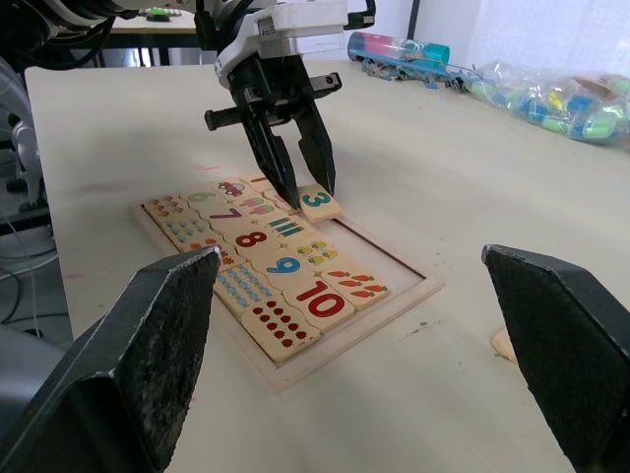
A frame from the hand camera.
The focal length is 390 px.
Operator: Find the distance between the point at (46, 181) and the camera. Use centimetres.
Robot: 32.5 centimetres
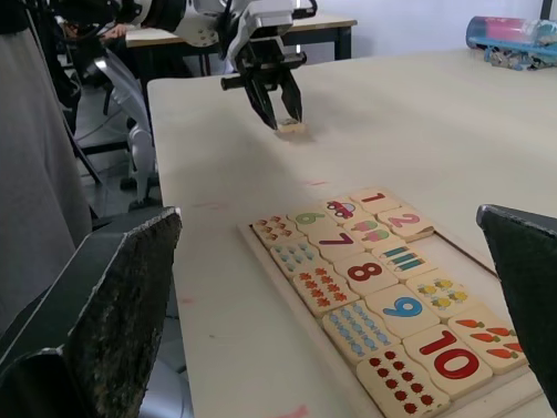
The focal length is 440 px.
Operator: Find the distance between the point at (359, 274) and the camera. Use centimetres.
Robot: 26.1 centimetres
